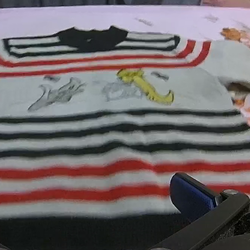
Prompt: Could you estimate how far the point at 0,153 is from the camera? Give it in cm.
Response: 33.0 cm

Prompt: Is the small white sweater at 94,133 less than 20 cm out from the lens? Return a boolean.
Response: False

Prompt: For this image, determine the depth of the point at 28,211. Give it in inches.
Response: 10.8 in

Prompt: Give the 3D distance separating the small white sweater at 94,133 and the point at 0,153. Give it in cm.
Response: 12.8 cm

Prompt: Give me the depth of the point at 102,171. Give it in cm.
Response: 32.6 cm

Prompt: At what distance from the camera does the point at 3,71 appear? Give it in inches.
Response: 19.0 in

